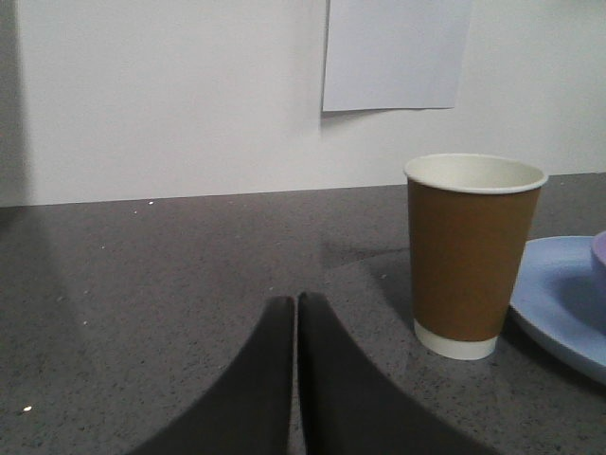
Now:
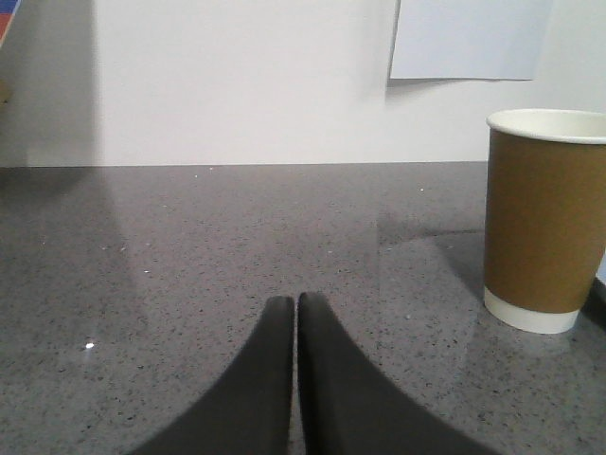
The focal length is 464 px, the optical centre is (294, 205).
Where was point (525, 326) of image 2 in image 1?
[450, 354]
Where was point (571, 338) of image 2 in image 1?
[492, 363]
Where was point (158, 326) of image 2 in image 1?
[99, 382]
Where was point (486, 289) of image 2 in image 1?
[415, 321]
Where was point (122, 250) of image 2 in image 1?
[59, 300]
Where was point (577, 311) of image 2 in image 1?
[495, 337]
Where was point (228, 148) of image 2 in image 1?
[168, 180]
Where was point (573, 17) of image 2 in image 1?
[487, 51]
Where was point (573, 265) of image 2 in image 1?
[488, 297]
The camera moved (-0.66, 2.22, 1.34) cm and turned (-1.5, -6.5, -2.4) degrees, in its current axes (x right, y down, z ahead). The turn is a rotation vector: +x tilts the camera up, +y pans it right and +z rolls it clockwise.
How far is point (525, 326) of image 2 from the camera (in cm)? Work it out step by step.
Match in image 1: (450, 354)
Lens distortion: small
With the camera's turn undone = (450, 354) rotated by (1.5, 6.5, 2.4) degrees = (503, 355)
Parallax in y = 355 - 326 = 29 px
Pixels from centre = 355 - 205 = 150 px
Depth = (focal length × move down - pixels from centre × move ahead) / parallax = (464 × 2.22 - 150 × 1.34) / 29 = (1030.08 - 201) / 29 = 829.08 / 29 = 28.6 cm
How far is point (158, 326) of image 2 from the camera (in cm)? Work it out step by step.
Match in image 1: (99, 382)
Lens distortion: small
With the camera's turn undone = (99, 382) rotated by (1.5, 6.5, 2.4) degrees = (153, 355)
Parallax in y = 355 - 326 = 29 px
Pixels from centre = 355 - 205 = 150 px
Depth = (focal length × move down - pixels from centre × move ahead) / parallax = (464 × 2.22 - 150 × 1.34) / 29 = (1030.08 - 201) / 29 = 829.08 / 29 = 28.6 cm
